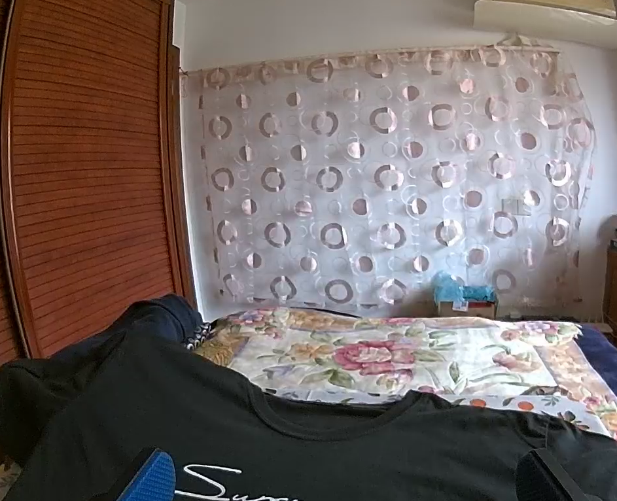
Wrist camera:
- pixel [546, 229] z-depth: 70.9 inches
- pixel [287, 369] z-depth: 44.3 inches
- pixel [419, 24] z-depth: 72.8 inches
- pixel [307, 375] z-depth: 42.5 inches
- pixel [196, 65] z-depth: 84.8 inches
